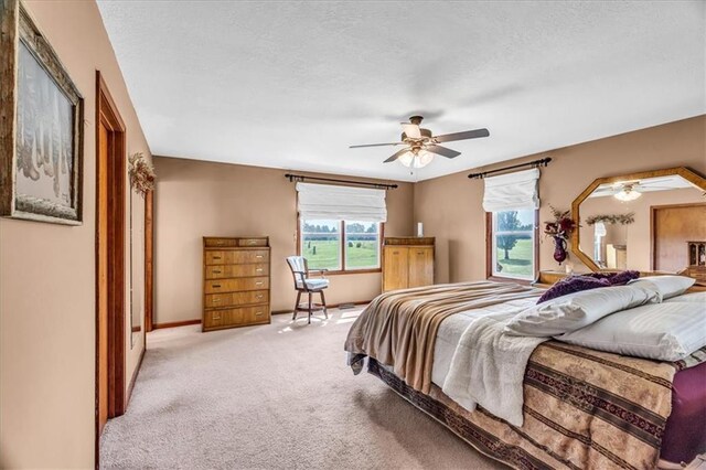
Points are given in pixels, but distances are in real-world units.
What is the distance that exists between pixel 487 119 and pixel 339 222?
333 cm

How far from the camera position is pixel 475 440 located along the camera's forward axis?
2029 mm

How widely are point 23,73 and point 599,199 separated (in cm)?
465

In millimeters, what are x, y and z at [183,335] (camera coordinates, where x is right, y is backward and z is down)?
(-2122, -4359, 1265)

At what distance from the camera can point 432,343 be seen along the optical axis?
227 cm

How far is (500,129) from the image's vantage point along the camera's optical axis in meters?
3.54

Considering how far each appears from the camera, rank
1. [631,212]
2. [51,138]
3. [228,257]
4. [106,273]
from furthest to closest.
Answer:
[228,257], [631,212], [106,273], [51,138]

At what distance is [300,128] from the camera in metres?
3.52

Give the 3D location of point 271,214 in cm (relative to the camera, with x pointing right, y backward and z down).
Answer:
(-127, -545, -32)

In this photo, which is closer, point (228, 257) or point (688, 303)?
point (688, 303)

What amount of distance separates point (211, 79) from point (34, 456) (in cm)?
228

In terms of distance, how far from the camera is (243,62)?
2.23 m

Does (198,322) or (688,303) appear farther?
(198,322)

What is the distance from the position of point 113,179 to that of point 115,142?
0.28 meters

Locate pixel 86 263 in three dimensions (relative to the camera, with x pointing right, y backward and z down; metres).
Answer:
(-1.18, -1.54, 0.12)

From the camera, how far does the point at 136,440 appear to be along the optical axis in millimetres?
2158

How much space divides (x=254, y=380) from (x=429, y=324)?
1.70 meters

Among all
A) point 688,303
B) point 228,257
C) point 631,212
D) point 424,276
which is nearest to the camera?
point 688,303

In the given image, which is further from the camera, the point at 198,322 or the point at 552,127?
the point at 198,322

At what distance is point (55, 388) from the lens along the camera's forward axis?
45.5 inches

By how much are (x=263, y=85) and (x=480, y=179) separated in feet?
12.4

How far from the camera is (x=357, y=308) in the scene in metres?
5.93

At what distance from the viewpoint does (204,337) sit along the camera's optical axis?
4320mm
